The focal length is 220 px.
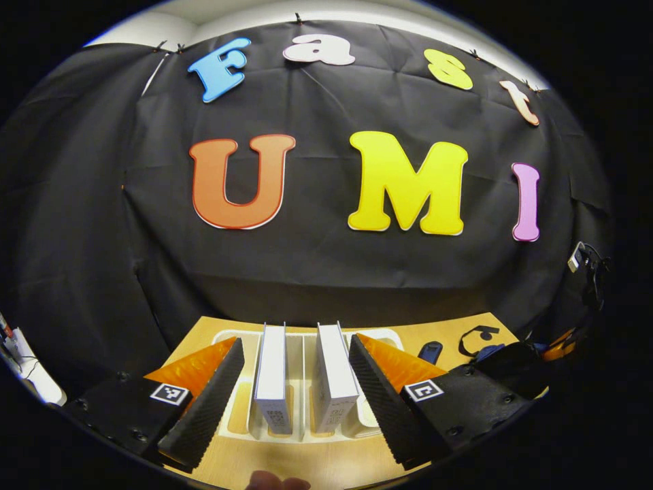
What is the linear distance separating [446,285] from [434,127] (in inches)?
20.63

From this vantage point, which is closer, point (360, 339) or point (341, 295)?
point (360, 339)

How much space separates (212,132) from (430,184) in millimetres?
626

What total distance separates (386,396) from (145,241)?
765 mm

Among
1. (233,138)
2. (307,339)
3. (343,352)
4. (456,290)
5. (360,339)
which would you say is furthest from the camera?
(456,290)

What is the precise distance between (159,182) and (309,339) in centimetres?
63.0

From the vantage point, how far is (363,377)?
10.9 cm

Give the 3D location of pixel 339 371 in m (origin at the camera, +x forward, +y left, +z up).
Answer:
(0.216, -0.020, -0.170)

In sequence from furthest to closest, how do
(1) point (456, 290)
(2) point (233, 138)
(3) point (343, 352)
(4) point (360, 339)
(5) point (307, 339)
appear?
(1) point (456, 290)
(2) point (233, 138)
(5) point (307, 339)
(3) point (343, 352)
(4) point (360, 339)

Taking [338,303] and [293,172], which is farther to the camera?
[338,303]

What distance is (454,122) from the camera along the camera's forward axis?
1.538 feet

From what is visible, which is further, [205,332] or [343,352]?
[205,332]

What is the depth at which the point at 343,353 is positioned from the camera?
0.826 feet

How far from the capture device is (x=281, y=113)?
1.574ft

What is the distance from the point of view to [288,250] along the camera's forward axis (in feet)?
1.831

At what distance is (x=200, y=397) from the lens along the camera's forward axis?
59 millimetres

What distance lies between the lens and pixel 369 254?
1.830 feet

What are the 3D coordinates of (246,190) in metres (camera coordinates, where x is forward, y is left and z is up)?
(0.521, 0.207, 0.165)

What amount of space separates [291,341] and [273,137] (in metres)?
0.537

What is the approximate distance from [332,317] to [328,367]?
41.2 centimetres

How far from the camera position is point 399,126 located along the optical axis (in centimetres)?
48.8

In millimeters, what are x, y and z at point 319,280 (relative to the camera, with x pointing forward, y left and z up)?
(574, 18, -107)

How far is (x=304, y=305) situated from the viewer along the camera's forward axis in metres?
0.607
